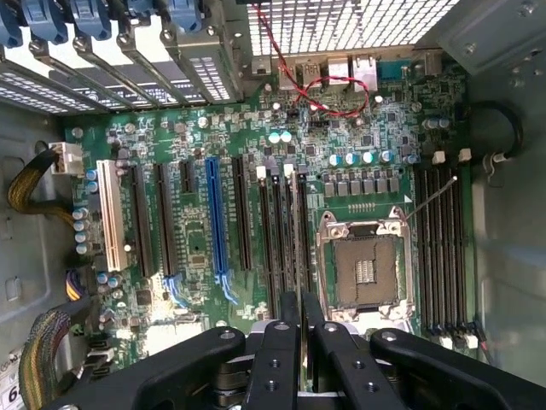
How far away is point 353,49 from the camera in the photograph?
230mm

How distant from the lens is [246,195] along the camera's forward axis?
271 mm

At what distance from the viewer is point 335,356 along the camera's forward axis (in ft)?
0.298

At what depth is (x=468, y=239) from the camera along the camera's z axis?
0.276 m

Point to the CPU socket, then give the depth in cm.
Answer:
(366,270), 27.6 cm

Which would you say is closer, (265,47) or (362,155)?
(265,47)

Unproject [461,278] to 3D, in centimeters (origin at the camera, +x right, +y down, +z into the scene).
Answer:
(15.6, 5.7, 27.5)

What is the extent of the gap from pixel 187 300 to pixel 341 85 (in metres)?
0.208

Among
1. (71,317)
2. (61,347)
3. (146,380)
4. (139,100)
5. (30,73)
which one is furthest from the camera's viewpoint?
(61,347)

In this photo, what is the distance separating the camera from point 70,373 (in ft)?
0.881

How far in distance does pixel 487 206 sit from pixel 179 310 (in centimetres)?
26.2

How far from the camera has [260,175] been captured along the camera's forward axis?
254 millimetres

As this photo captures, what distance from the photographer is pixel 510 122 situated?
0.219 metres

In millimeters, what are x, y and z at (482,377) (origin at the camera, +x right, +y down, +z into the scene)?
(51, 41, 80)

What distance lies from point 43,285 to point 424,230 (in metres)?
0.295

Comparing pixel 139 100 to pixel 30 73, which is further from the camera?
pixel 139 100

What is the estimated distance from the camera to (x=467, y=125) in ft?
0.890

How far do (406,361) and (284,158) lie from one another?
0.197 metres

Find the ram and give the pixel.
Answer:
(299,255)
